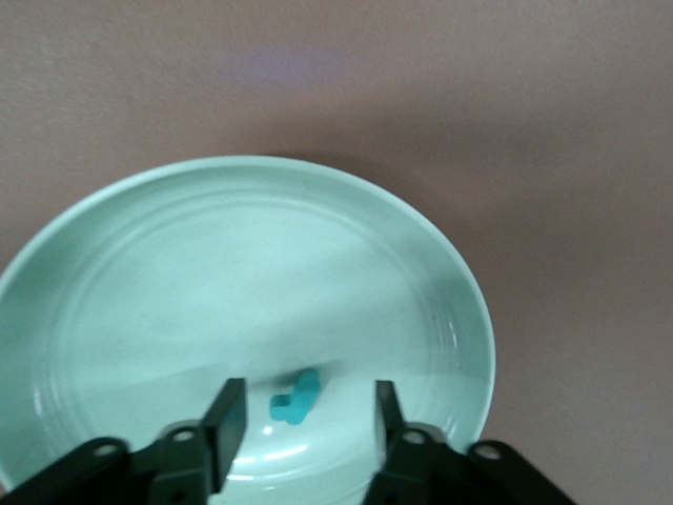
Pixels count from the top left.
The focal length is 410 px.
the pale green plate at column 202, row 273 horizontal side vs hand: Left.
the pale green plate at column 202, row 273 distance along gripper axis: 0.2 inches.
